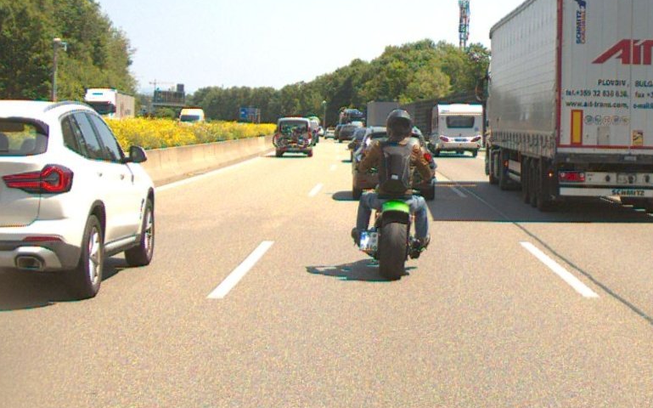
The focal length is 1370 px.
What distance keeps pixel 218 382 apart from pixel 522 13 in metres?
21.7

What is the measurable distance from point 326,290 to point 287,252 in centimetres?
385

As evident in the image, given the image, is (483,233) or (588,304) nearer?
(588,304)

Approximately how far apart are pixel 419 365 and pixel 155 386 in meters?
1.73

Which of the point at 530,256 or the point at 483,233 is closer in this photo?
the point at 530,256

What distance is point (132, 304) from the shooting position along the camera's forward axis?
39.4 feet

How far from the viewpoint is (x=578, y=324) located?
1083 centimetres

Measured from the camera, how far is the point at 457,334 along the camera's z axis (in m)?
10.3

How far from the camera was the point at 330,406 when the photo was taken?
7.59m

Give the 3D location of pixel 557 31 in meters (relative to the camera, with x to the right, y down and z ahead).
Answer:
(3.81, -2.71, 22.33)

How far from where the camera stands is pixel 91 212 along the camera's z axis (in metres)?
12.0

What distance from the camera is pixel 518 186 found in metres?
33.2

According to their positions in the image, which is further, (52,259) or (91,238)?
(91,238)

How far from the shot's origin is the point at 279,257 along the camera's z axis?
53.5 feet

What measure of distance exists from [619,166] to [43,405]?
2143 cm

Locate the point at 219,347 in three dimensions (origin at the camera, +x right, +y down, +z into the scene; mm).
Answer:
(-741, 945, 9705)

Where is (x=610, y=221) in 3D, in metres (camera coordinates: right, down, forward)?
(4.78, 0.28, 22.81)

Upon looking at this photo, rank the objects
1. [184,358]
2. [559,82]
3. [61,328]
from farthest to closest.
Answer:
1. [559,82]
2. [61,328]
3. [184,358]

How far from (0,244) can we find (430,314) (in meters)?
3.45

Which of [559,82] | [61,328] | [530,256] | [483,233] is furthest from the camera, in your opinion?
[559,82]

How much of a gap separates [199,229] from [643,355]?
11968 millimetres

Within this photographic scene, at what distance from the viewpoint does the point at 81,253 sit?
38.7 feet

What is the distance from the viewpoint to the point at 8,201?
424 inches
